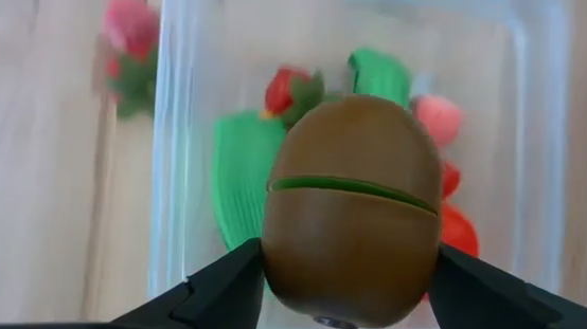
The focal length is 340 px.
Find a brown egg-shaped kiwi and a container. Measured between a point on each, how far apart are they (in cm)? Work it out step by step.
Brown egg-shaped kiwi: at (351, 221), depth ≈ 8.1 cm
Container: at (491, 43), depth ≈ 22.7 cm
Difference in the image plane ≈ 15.3 cm
Depth difference = 22.7 - 8.1 = 14.6 cm
Distance = √(difference in the image plane² + depth difference²) = √(15.3² + 14.6²) = 21.1 cm
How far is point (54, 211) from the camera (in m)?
0.189
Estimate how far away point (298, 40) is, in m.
0.209
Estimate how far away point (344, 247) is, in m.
0.081
